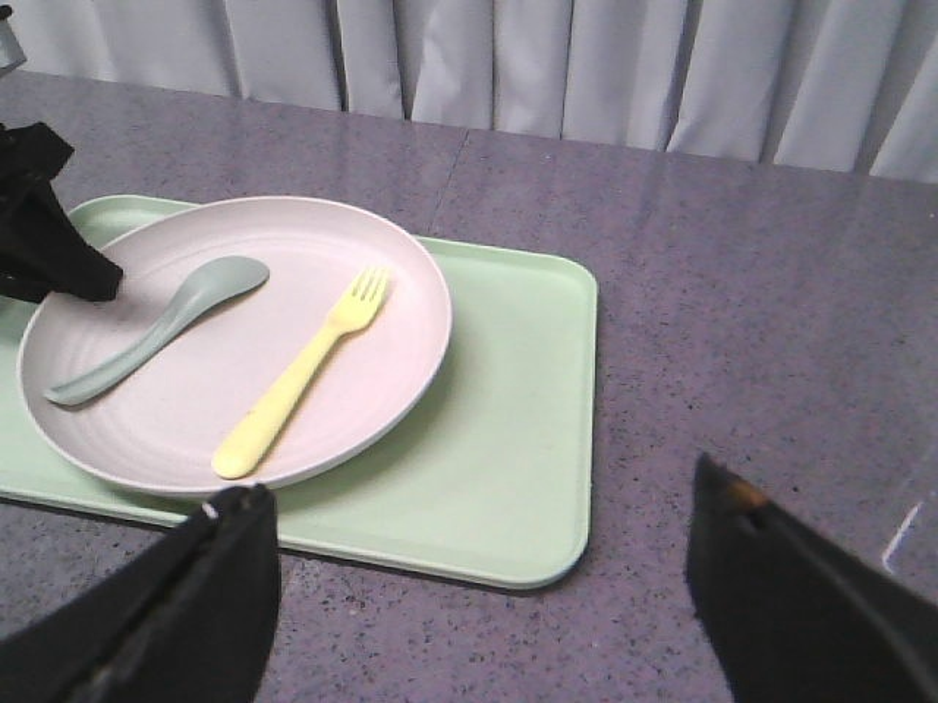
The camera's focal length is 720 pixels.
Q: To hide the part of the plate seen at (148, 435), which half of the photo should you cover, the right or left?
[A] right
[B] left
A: [B] left
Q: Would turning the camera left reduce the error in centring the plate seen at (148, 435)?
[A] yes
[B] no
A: [A] yes
